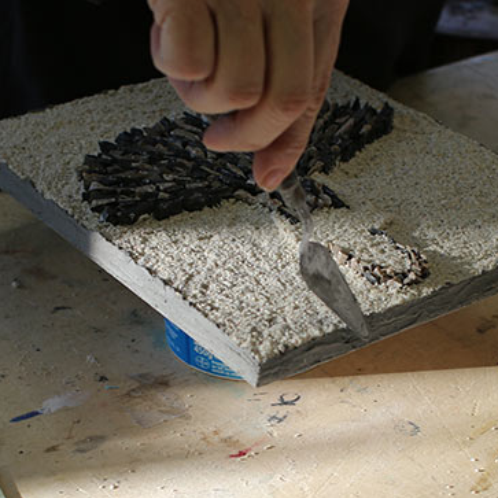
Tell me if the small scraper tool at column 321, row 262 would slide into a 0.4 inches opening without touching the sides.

No.

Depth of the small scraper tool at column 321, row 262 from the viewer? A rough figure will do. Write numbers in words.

Forty-one inches.

